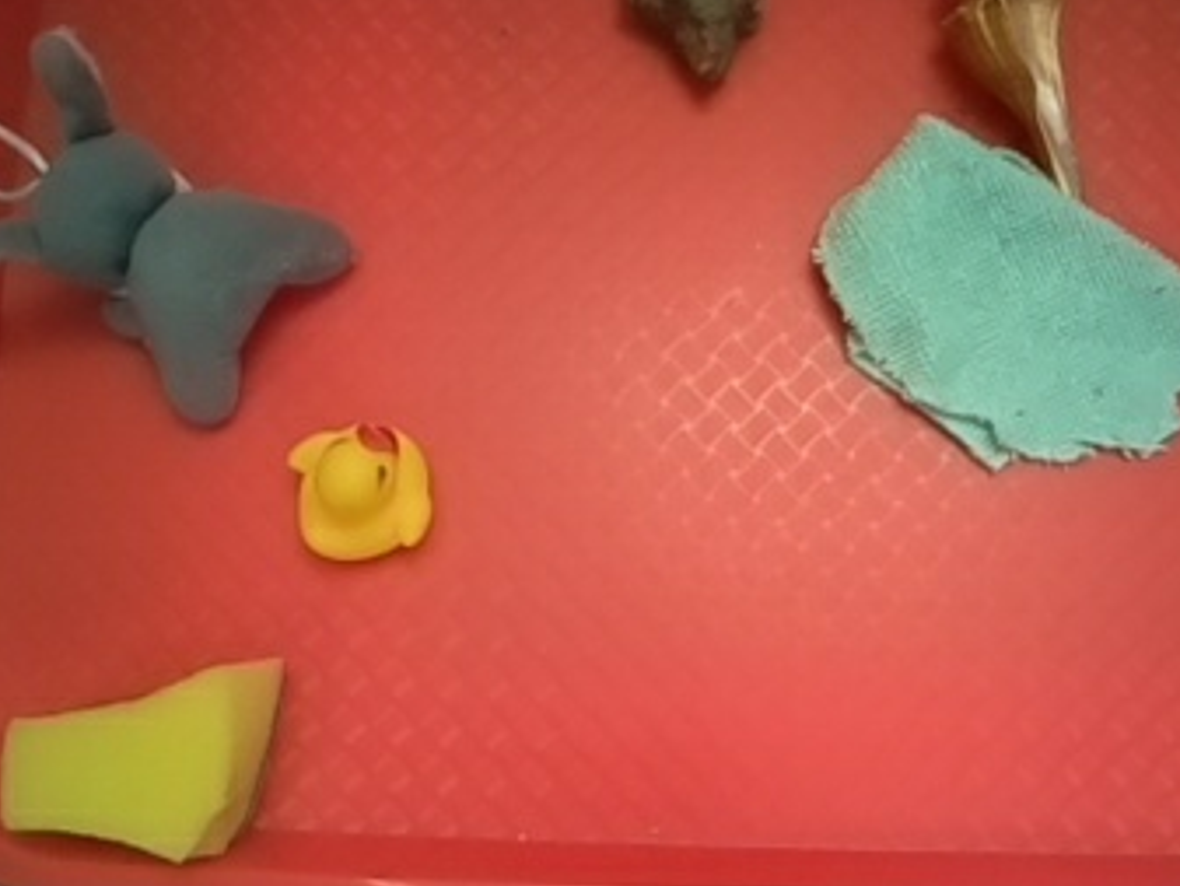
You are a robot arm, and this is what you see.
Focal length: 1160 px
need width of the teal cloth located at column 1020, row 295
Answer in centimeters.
I'd say 6.6 centimeters.
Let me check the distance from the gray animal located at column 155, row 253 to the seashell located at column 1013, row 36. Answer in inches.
About 8.2 inches.
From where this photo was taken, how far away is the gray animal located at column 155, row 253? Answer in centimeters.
It's roughly 25.5 centimeters from the lens.
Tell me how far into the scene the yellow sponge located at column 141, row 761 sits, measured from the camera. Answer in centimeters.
It's about 25.0 centimeters away.
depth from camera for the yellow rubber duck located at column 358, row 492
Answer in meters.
It's about 0.262 meters away.
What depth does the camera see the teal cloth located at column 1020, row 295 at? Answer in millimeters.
283 millimeters or so.
